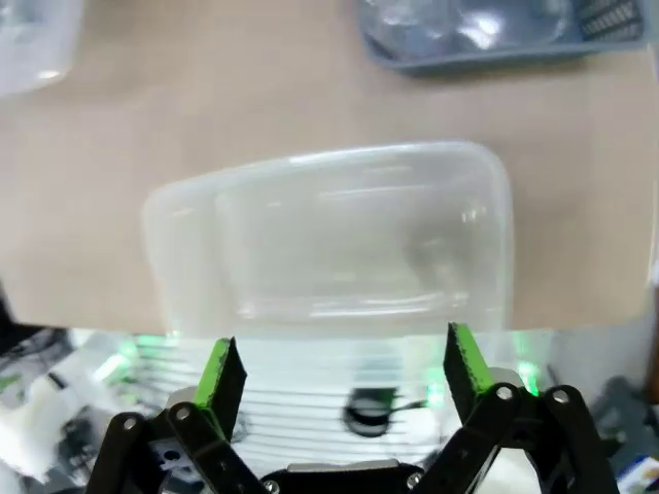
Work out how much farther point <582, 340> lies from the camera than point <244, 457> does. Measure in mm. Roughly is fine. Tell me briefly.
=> 477 mm.
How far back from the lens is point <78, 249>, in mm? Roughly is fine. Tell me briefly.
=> Around 516 mm.
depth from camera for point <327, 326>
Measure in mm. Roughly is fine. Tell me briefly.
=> Somewhere near 437 mm.
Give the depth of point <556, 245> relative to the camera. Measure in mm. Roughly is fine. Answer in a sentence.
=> It's roughly 343 mm from the lens.
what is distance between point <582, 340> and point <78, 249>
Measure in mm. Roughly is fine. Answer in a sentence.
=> That's roughly 1649 mm.
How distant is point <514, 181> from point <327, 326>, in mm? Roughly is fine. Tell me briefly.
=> About 264 mm apart.
